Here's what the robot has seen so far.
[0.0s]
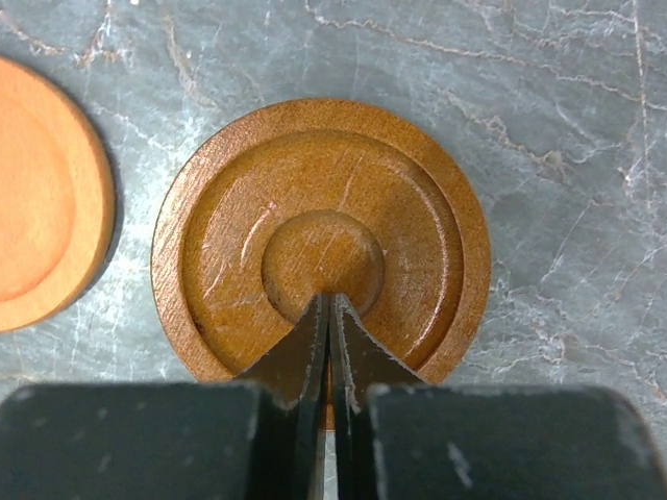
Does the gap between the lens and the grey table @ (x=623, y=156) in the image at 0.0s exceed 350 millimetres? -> no
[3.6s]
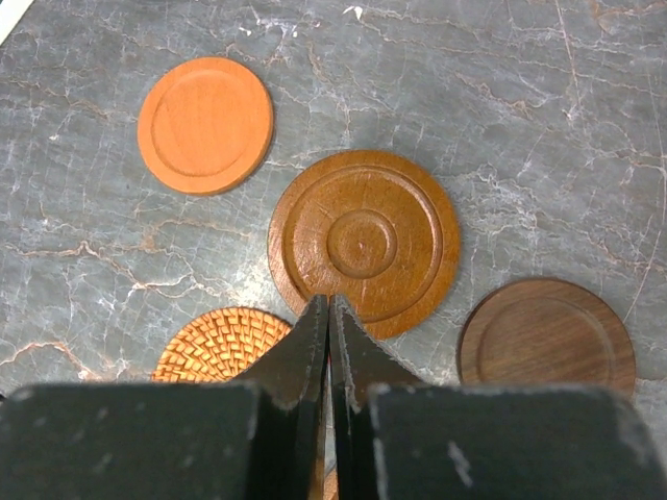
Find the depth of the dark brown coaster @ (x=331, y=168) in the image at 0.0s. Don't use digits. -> one hundred forty-three millimetres
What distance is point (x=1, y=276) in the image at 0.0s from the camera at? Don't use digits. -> one hundred forty-six millimetres
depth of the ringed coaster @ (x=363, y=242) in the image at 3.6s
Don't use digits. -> two hundred sixty millimetres
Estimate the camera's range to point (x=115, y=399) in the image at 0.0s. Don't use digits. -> thirty-three millimetres
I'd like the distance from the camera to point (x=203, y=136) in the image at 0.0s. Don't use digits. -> one hundred forty-eight millimetres
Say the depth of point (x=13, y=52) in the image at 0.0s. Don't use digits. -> one hundred forty-two millimetres
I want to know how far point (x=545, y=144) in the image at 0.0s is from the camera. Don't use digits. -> one hundred fifty-two millimetres
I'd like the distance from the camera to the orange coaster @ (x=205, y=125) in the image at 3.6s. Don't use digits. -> two hundred eighty-four millimetres
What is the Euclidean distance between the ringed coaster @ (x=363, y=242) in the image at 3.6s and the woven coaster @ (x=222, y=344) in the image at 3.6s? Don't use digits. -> one hundred three millimetres
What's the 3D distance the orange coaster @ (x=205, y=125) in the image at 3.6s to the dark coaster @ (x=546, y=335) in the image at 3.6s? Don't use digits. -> two hundred thirty-five millimetres
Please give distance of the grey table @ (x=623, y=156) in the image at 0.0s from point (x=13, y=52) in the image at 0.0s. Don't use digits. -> two hundred four millimetres
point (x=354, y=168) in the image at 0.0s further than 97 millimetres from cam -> yes
